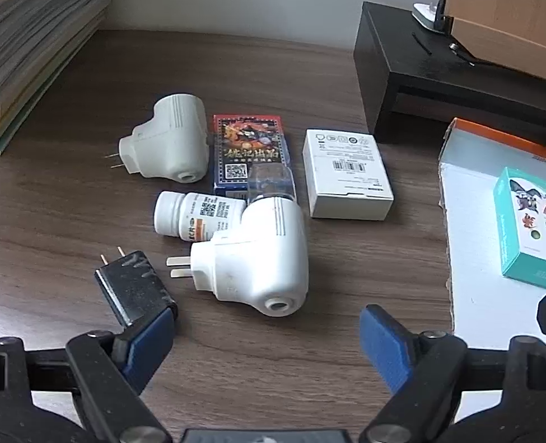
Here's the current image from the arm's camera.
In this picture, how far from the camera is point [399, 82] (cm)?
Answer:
Maybe 32.9 cm.
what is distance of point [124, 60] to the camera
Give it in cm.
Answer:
44.4 cm from the camera.
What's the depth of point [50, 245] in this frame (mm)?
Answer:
Approximately 265 mm.
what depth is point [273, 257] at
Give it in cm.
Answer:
I'd say 22.1 cm.
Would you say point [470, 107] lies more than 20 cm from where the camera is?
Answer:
Yes.
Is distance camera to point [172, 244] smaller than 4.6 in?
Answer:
No.
